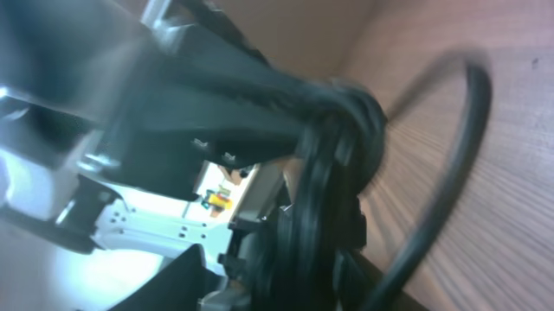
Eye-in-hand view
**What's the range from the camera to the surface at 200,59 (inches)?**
It's roughly 4.2 inches from the lens.

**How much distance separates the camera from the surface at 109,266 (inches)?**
It's about 108.7 inches away.

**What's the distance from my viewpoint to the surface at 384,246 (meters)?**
Roughly 0.352 meters.

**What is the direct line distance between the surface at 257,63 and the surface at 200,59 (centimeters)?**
approx 2.2 centimeters

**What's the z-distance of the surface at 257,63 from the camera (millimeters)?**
Maybe 105 millimeters.

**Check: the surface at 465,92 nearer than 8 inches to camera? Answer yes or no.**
No

